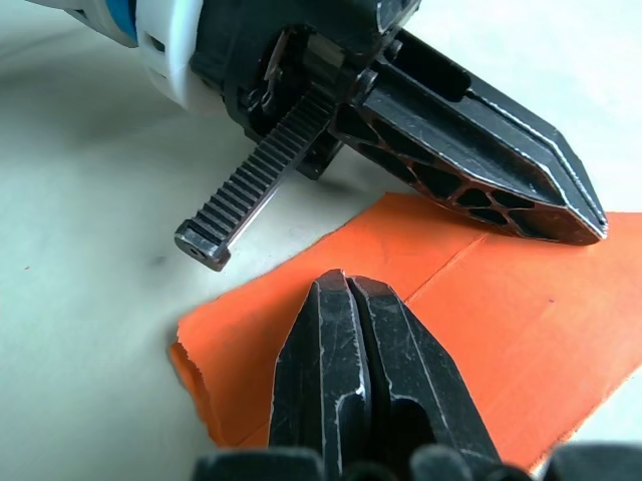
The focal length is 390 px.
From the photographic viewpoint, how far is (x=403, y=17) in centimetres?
8.3

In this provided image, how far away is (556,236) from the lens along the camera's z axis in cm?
10.5

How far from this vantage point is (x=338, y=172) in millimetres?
125

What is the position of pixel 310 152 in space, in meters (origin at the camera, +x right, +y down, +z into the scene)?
(-0.003, -0.025, 0.115)

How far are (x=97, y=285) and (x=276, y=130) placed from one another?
6.4 centimetres

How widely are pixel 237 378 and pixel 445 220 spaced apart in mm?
71

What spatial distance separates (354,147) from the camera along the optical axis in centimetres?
10.6

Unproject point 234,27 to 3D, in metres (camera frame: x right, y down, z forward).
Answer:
(-0.019, -0.046, 0.086)

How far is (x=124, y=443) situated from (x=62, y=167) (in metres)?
0.085

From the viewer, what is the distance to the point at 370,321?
0.072 metres

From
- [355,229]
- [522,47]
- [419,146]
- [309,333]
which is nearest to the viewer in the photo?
[309,333]

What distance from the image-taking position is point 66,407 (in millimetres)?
92

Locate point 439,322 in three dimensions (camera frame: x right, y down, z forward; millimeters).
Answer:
(30, 21, 99)

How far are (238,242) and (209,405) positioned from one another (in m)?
0.044

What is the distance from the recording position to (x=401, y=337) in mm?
69

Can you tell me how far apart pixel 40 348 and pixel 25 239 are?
34 millimetres

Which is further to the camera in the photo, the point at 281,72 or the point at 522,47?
the point at 522,47

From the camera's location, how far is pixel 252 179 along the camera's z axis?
97 mm

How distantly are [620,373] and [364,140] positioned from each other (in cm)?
8.2

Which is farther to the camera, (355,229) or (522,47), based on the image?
(522,47)

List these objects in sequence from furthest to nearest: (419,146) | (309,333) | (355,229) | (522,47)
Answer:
(522,47) > (355,229) > (419,146) > (309,333)

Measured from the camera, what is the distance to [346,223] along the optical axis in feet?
0.380

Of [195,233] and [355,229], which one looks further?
[355,229]
